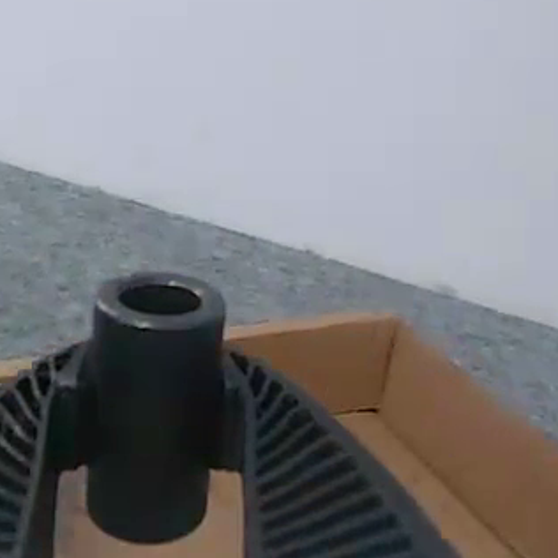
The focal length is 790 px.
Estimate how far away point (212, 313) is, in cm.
11.4
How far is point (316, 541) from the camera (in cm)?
8.3
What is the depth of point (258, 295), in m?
0.351
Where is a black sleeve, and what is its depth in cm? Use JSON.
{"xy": [154, 440], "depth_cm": 11.4}
